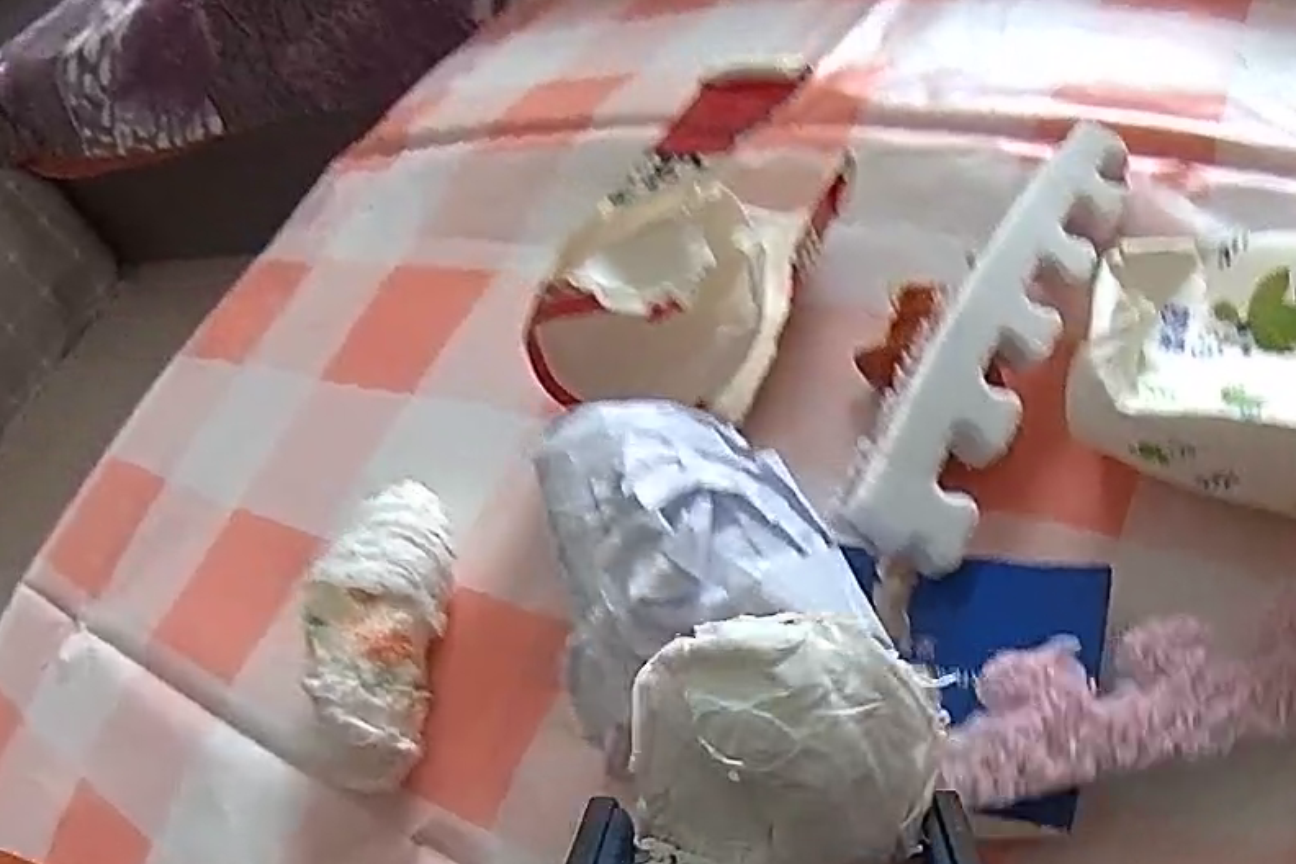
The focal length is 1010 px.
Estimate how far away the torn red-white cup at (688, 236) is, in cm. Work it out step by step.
Physical size ≈ 5.3 cm
Opposite edges: (608, 198), (794, 287)
Size in the image = sqrt((794 - 608)^2 + (287 - 198)^2) = 206 px
Depth = focal length * physical size / size in the image = 1010 * 5.3 / 206 = 26.0 cm
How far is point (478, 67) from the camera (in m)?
0.433
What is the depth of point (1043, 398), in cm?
23.7
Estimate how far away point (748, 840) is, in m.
0.102
